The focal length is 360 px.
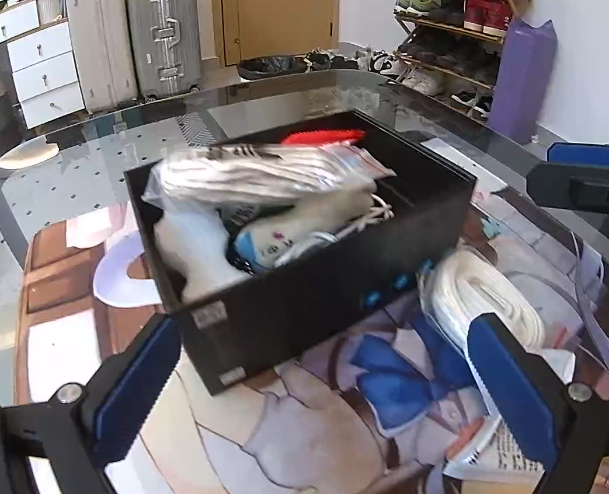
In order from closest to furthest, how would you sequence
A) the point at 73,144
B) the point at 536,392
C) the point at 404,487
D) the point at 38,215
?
the point at 536,392, the point at 404,487, the point at 38,215, the point at 73,144

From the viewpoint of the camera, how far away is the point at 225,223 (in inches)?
8.56

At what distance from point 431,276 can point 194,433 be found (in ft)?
0.52

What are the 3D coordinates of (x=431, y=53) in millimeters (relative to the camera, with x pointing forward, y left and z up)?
(1487, -614, 940)

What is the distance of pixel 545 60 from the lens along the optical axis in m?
1.07

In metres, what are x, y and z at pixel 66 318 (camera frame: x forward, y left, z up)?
(0.202, 0.161, -0.052)

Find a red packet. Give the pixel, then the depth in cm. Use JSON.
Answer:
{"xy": [322, 136], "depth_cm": 24.2}

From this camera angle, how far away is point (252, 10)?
6.499ft

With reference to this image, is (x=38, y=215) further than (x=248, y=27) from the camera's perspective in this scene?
No

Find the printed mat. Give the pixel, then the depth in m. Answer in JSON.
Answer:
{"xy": [305, 486], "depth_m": 0.138}

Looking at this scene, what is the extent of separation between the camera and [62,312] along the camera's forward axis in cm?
20.5

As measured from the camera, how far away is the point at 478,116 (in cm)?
138.6

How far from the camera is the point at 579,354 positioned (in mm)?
174

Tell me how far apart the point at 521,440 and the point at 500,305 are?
0.14 meters

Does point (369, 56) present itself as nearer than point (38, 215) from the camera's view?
No

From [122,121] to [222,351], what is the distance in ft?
1.48

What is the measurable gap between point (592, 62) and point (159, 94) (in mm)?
2050

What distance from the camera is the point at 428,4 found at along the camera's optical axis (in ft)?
4.46

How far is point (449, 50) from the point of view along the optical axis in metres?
1.44
